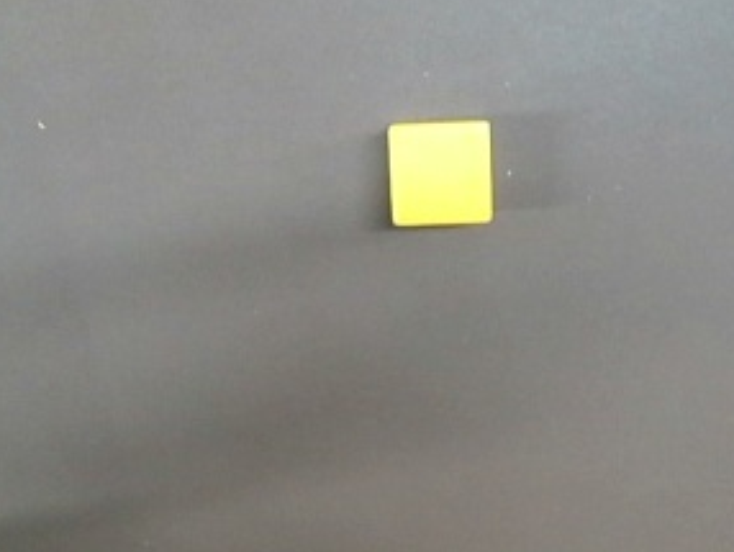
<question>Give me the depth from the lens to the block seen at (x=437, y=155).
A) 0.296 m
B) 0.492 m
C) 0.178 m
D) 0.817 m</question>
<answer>B</answer>
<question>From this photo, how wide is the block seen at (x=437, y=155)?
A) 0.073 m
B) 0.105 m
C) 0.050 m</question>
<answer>C</answer>
